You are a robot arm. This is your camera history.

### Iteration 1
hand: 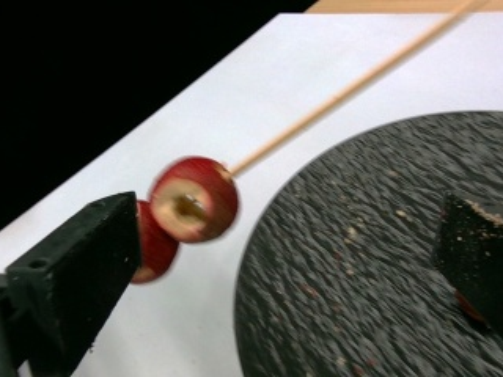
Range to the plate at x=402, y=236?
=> It's about 7.1 inches away.
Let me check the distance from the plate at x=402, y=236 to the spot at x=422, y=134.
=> Looks like 2.8 inches.

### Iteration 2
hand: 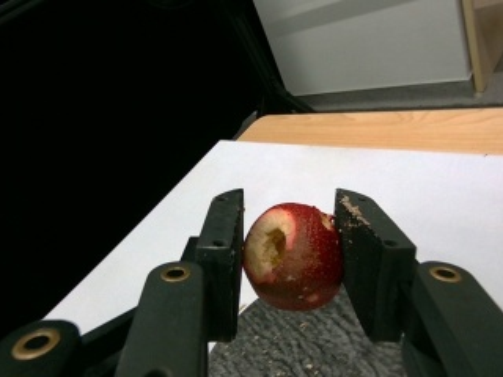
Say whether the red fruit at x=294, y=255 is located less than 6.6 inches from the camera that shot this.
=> yes
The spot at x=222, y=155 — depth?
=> Its depth is about 21.9 inches.
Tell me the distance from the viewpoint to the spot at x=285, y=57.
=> 64.1 inches, roughly.
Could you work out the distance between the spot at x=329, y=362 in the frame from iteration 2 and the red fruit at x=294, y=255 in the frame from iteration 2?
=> They're about 7.0 inches apart.

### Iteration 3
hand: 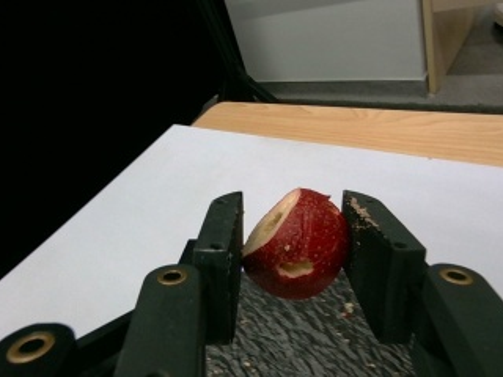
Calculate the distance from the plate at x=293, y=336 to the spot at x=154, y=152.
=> My estimate is 15.0 inches.
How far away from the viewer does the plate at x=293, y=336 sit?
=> Around 9.0 inches.

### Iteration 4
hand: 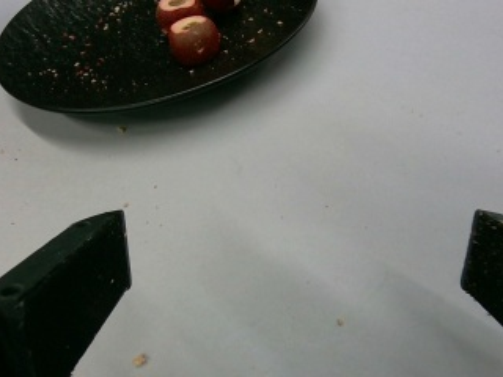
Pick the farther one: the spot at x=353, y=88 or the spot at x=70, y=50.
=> The more distant is the spot at x=70, y=50.
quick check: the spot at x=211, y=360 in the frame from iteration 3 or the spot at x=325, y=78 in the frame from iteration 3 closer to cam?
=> It's the spot at x=211, y=360 in the frame from iteration 3.
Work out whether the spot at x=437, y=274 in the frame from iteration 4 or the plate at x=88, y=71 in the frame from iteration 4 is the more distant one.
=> The farther one is the plate at x=88, y=71 in the frame from iteration 4.
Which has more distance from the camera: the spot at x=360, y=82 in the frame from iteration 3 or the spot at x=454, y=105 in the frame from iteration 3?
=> Probably the spot at x=360, y=82 in the frame from iteration 3.
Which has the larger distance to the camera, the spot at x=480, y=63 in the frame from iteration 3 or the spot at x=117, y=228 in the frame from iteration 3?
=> The spot at x=480, y=63 in the frame from iteration 3 is the more distant one.
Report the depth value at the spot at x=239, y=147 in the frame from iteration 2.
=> I'd say 21.4 inches.
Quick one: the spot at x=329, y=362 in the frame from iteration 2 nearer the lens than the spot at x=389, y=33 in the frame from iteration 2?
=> yes
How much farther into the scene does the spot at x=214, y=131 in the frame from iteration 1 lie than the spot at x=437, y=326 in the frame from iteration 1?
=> 8.8 inches, approximately.
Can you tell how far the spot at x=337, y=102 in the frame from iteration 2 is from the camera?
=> The spot at x=337, y=102 in the frame from iteration 2 sits about 63.4 inches away.
